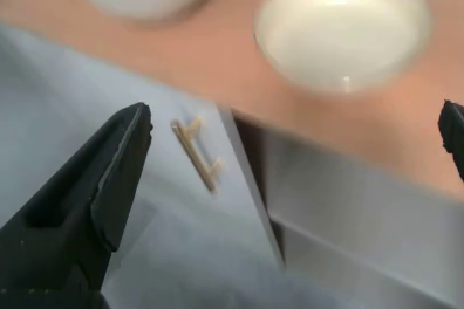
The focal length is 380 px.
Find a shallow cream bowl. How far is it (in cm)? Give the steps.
Location: (342, 23)
Edges: (254, 29), (430, 29)
Apparent size = 430 - 254 = 176 px
Actual size ~ 15.4 cm
Depth = focal length * actual size / apparent size = 380 * 15.4 / 176 = 33.2 cm
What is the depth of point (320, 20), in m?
0.37
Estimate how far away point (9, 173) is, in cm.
71.7
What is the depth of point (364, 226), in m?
0.60
